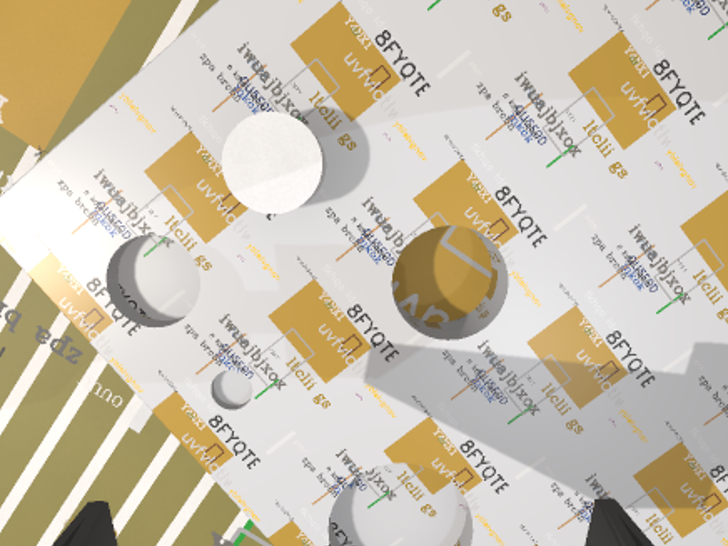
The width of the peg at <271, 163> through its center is 2.4 centimetres.
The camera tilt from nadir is 9 degrees.
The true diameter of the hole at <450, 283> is 3.2 centimetres.
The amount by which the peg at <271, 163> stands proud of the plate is 1.7 centimetres.
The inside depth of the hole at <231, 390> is 0.4 centimetres.
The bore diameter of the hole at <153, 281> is 2.6 centimetres.
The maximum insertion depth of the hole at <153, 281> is 0.8 centimetres.
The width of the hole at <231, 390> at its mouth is 1.2 centimetres.
